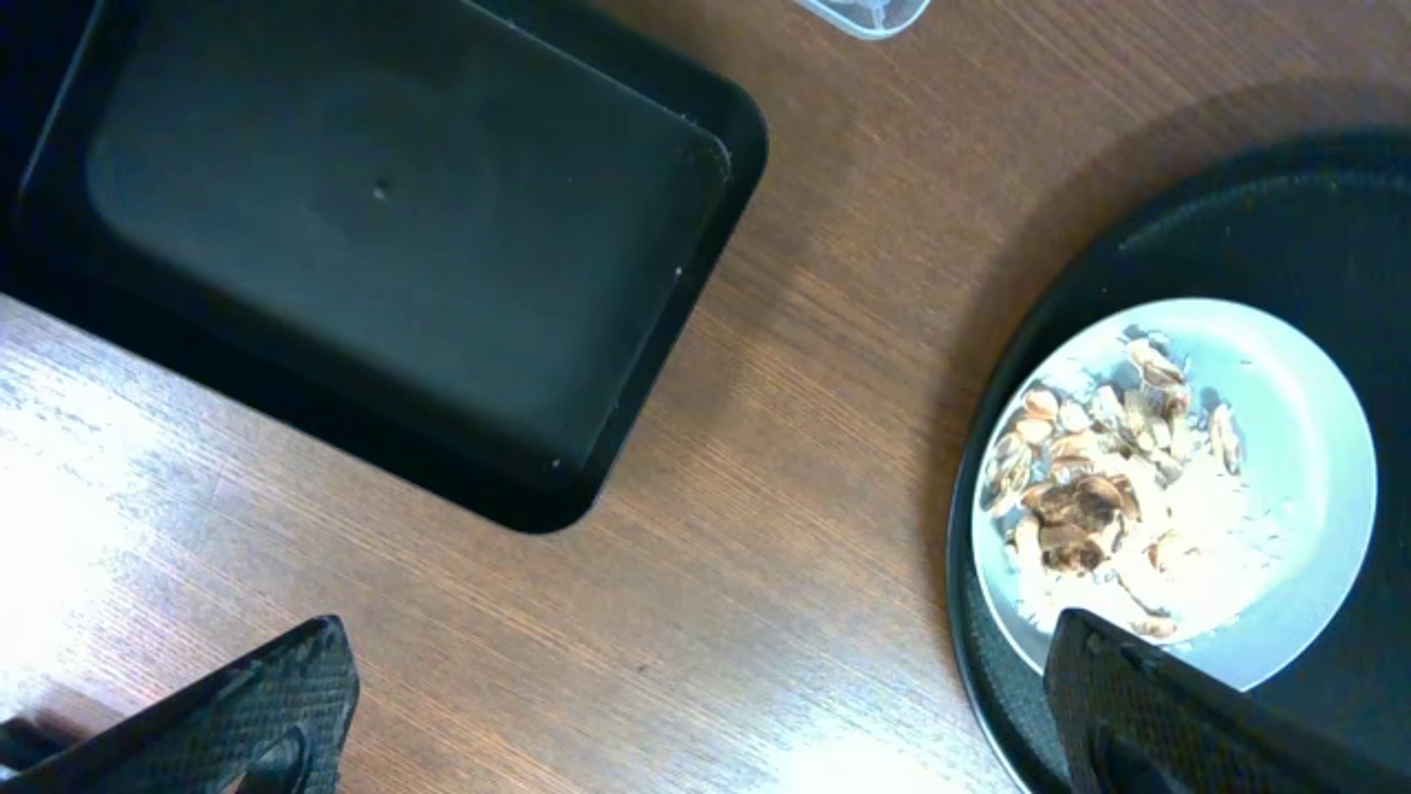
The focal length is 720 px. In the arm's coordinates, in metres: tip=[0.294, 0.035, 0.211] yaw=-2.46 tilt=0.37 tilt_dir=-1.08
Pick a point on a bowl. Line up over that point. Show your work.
Bowl: pixel (1262, 371)
Spot straight below the gripper: (669, 430)
Offset right in the picture: about 0.263 m
Offset up in the picture: about 0.027 m
Picture right, in the arm's axes = (cos(yaw), sin(yaw)) = (cos(-2.46), sin(-2.46)) = (-0.777, -0.630)
Picture up, in the arm's axes = (-sin(yaw), cos(yaw)) = (0.630, -0.777)
Move = offset right * picture right + offset up * picture up = 0.263 * (-0.777, -0.630) + 0.027 * (0.630, -0.777) = (-0.187, -0.187) m
Target = tip + move = (0.294, 0.035) + (-0.187, -0.187) = (0.107, -0.152) m
Length of the move = sqrt((-0.187)^2 + (-0.187)^2) = 0.264 m
Lined up before moving (within 0.02 m)? 0.264 >= 0.02, so no
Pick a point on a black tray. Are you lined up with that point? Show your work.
Black tray: pixel (380, 206)
Spot straight below the gripper: (669, 430)
Offset right in the picture: about -0.119 m
Offset up in the picture: about 0.093 m
Picture right, in the arm's axes = (cos(yaw), sin(yaw)) = (cos(-2.46), sin(-2.46)) = (-0.777, -0.630)
Picture up, in the arm's axes = (-sin(yaw), cos(yaw)) = (0.630, -0.777)
Move = offset right * picture right + offset up * picture up = -0.119 * (-0.777, -0.630) + 0.093 * (0.630, -0.777) = (0.151, 0.003) m
Target = tip + move = (0.294, 0.035) + (0.151, 0.003) = (0.445, 0.038) m
Length of the move = sqrt(0.151^2 + 0.003^2) = 0.151 m
Lined up (within 0.02 m)? 0.151 >= 0.02, so no
